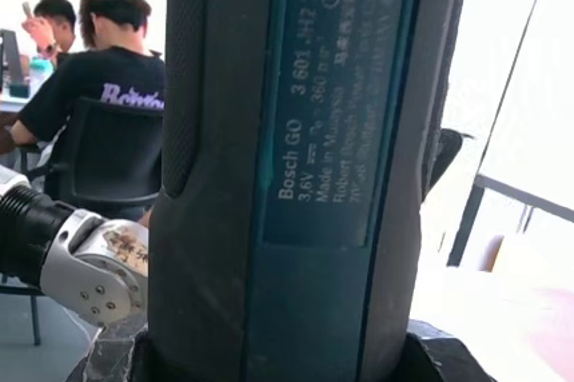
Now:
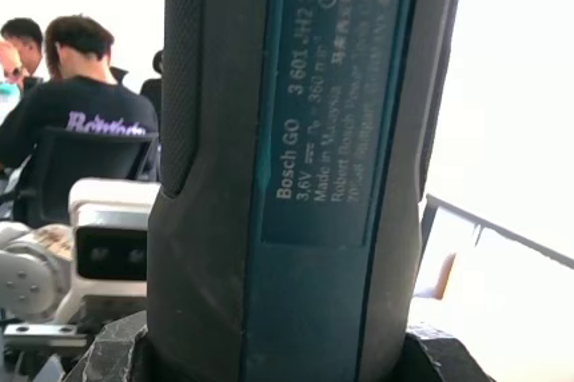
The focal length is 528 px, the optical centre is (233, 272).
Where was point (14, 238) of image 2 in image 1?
moved
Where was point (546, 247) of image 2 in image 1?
out of view
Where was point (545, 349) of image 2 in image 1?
out of view
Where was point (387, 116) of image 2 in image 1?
on the gripper
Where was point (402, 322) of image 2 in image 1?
on the gripper
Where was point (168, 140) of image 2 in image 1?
on the gripper
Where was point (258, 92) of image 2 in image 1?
on the gripper
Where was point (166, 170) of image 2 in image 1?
on the gripper
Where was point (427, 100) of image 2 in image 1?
on the gripper
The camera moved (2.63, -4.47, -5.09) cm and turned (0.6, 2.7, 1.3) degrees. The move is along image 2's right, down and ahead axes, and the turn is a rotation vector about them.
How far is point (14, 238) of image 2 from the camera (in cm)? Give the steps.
Same point in image 1: it moved, so can't triangulate
Estimated depth ≈ 32.6 cm
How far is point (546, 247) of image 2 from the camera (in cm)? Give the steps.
Same point in image 1: out of view, so can't triangulate
Estimated depth ≈ 110.3 cm
